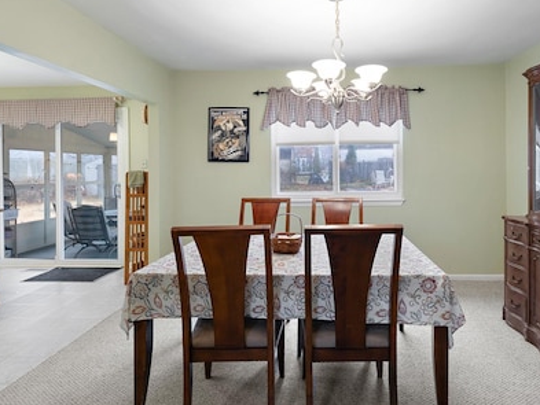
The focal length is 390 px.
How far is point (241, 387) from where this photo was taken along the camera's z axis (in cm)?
236

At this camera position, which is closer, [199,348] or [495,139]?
[199,348]

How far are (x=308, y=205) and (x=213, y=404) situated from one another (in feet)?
8.58

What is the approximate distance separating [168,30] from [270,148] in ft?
5.54

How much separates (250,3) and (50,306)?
3322mm

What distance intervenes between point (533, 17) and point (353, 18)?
1411 millimetres

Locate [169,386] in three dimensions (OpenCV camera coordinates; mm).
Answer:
(-576, 1084, 2424)

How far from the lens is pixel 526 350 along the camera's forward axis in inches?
102

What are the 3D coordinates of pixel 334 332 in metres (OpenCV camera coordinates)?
(0.33, 0.64, 1.90)

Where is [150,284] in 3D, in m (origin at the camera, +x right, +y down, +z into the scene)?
(-0.57, 0.40, 2.00)

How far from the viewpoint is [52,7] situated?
276 cm

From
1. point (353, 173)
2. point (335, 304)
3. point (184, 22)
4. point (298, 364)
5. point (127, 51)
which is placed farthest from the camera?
point (353, 173)

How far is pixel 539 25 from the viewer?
2.89 meters

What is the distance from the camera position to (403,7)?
8.67 feet

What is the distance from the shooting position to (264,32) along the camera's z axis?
3.22 meters

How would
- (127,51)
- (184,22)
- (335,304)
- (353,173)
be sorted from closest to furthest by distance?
1. (335,304)
2. (184,22)
3. (127,51)
4. (353,173)

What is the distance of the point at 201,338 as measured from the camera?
1940 millimetres

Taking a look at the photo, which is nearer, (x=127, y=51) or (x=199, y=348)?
(x=199, y=348)

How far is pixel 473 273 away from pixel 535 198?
165 centimetres

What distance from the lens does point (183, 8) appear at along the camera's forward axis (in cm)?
284

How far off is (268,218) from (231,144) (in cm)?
148

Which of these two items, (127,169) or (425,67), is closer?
(425,67)

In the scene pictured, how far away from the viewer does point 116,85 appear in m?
3.56
